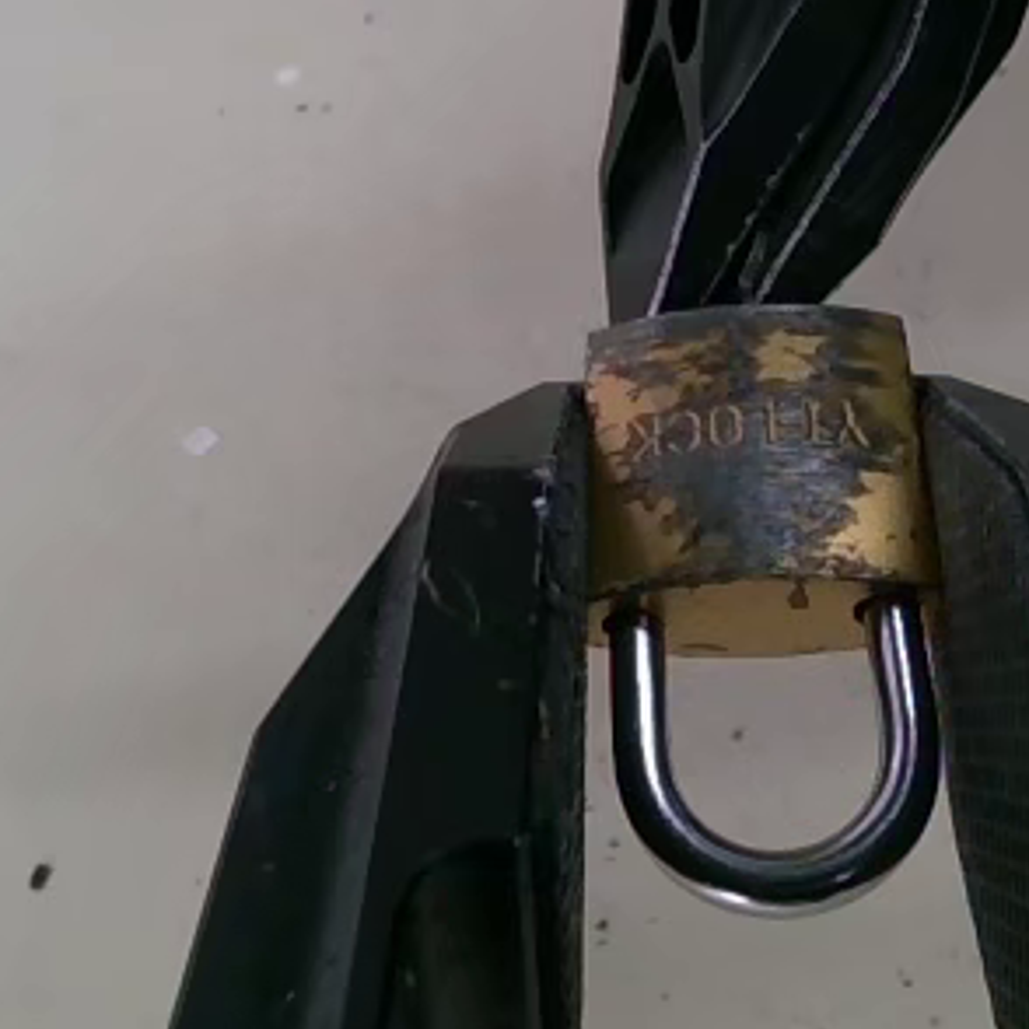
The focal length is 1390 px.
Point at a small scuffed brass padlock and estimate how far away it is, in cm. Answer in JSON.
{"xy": [761, 481], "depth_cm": 9.0}
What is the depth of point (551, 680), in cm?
6.7
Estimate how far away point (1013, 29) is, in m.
0.112
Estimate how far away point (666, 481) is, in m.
0.090
